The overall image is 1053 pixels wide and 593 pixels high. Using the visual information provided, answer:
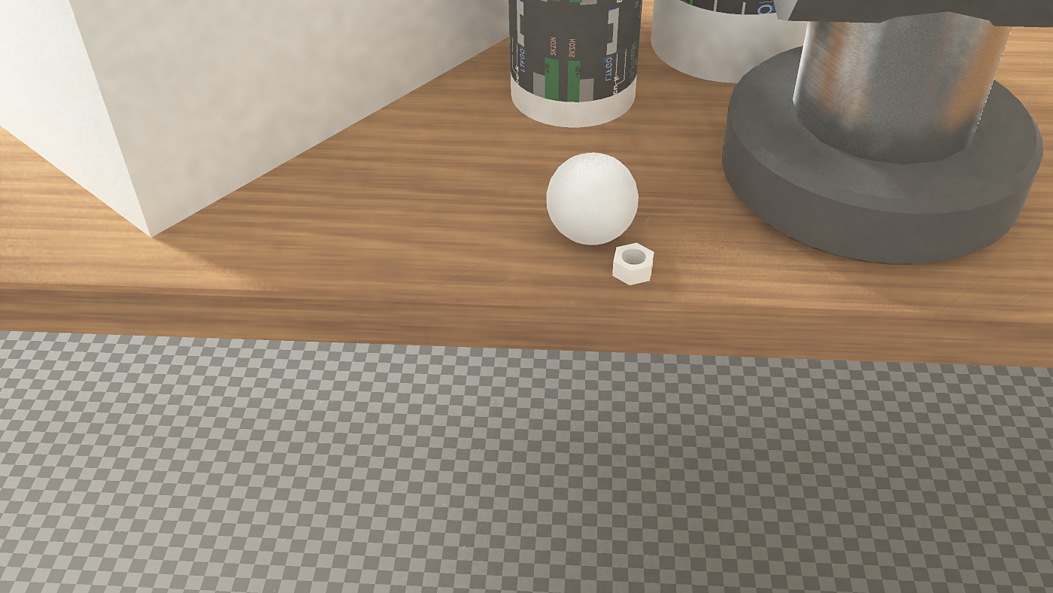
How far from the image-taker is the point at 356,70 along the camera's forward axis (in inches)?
19.73

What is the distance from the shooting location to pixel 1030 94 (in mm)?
530

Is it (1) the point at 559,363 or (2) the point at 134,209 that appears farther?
(1) the point at 559,363

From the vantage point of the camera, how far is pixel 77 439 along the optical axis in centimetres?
128.7

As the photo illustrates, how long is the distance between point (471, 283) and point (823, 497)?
2.964 ft

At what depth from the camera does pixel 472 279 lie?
1.408 feet

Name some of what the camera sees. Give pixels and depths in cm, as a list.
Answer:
- nut (634,257): 43.3 cm

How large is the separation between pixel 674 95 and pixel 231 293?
252 mm

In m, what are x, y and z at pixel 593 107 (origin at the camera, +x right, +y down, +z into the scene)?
(0.034, -0.095, 0.506)

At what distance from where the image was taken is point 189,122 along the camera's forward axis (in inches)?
17.29

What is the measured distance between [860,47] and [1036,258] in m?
0.125

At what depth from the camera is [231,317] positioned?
17.12 inches

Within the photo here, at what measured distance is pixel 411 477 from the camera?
4.059 ft

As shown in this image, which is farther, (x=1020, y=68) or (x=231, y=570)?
(x=231, y=570)

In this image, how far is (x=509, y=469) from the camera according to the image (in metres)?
1.244

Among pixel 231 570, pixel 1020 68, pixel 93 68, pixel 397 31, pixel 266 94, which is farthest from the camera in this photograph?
pixel 231 570

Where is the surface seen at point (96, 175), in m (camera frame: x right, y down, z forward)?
(-0.195, -0.055, 0.457)

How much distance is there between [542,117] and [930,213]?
196 millimetres
